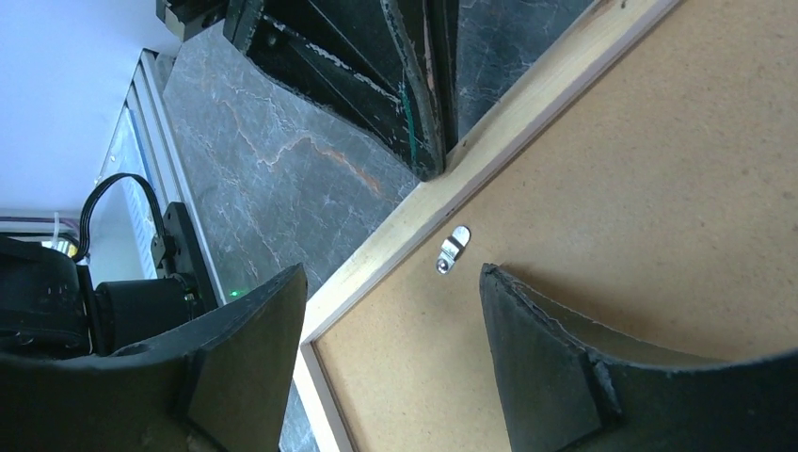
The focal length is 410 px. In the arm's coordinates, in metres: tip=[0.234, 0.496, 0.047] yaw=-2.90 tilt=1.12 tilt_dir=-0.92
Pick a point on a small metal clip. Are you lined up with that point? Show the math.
Small metal clip: pixel (453, 247)
Spot straight below the gripper: (434, 272)
Offset right in the picture ≈ 0.011 m
Offset up in the picture ≈ 0.011 m
Picture right, in the arm's axes = (cos(yaw), sin(yaw)) = (cos(-2.90), sin(-2.90)) = (-0.971, -0.239)
Picture up, in the arm's axes = (-sin(yaw), cos(yaw)) = (0.239, -0.971)
Move = offset right × picture right + offset up × picture up = 0.011 × (-0.971, -0.239) + 0.011 × (0.239, -0.971) = (-0.008, -0.013) m
Goal = tip + move = (0.234, 0.496) + (-0.008, -0.013) = (0.226, 0.483) m
Distance to move = √((-0.008)² + (-0.013)²) = 0.015 m
Lined up (within 0.02 m)? 0.015 < 0.02, so yes
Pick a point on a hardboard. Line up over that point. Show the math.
Hardboard: pixel (635, 216)
Spot straight below the gripper: (434, 272)
Offset right in the picture ≈ 0.076 m
Offset up in the picture ≈ 0.018 m
Picture right, in the arm's axes = (cos(yaw), sin(yaw)) = (cos(-2.90), sin(-2.90)) = (-0.971, -0.239)
Picture up, in the arm's axes = (-sin(yaw), cos(yaw)) = (0.239, -0.971)
Move = offset right × picture right + offset up × picture up = 0.076 × (-0.971, -0.239) + 0.018 × (0.239, -0.971) = (-0.069, -0.036) m
Goal = tip + move = (0.234, 0.496) + (-0.069, -0.036) = (0.165, 0.460) m
Distance to move = √((-0.069)² + (-0.036)²) = 0.078 m
Lined up already (within 0.02 m)? 0.078 ≥ 0.02, so no
